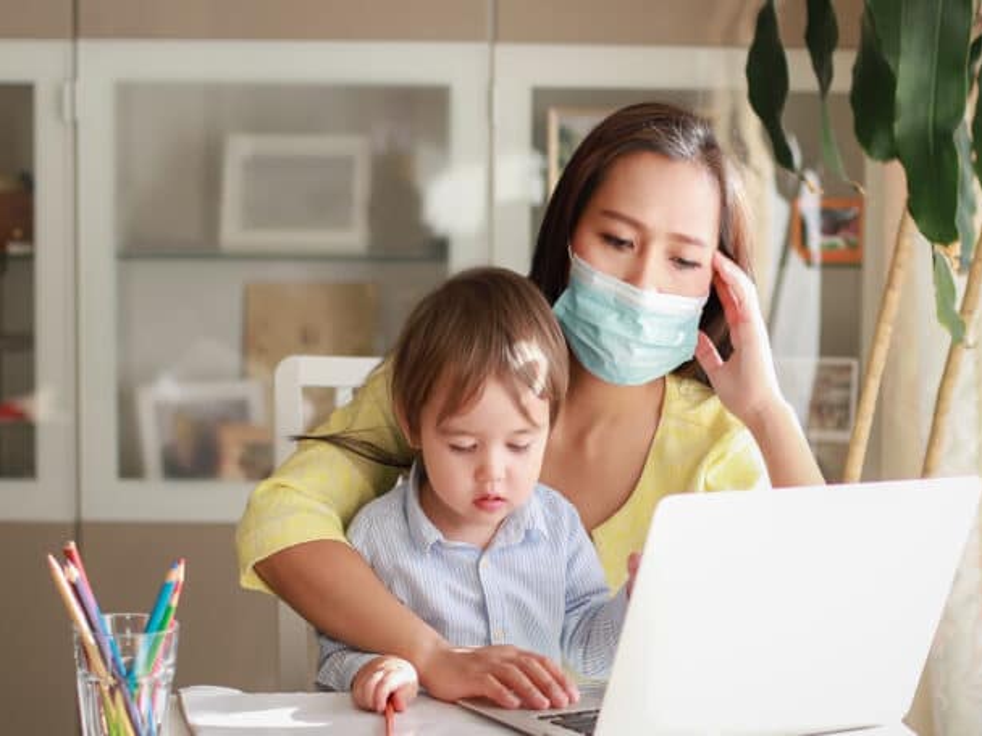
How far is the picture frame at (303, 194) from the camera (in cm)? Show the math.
Edge pixels: (219, 192), (371, 192)
Real span ≈ 28.6 cm
Span in the image = 371 - 219 = 152 px
Focal length ≈ 1470 px
Depth = focal length · real span / span in the image = 1470 · 28.6 / 152 = 276.6 cm
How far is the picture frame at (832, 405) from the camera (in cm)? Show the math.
Edge pixels: (841, 357), (823, 442)
Real span ≈ 16.2 cm
Span in the image = √((841 - 823)² + (442 - 357)²) = 87 px
Depth = focal length · real span / span in the image = 1470 · 16.2 / 87 = 273.7 cm
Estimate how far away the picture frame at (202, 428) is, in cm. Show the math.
Edge pixels: (137, 432), (269, 432)
Real span ≈ 24.9 cm
Span in the image = 269 - 137 = 132 px
Depth = focal length · real span / span in the image = 1470 · 24.9 / 132 = 277.3 cm
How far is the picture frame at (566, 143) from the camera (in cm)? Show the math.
Edge pixels: (612, 109), (549, 194)
Real span ≈ 19.6 cm
Span in the image = √((612 - 549)² + (194 - 109)²) = 106 px
Depth = focal length · real span / span in the image = 1470 · 19.6 / 106 = 271.8 cm
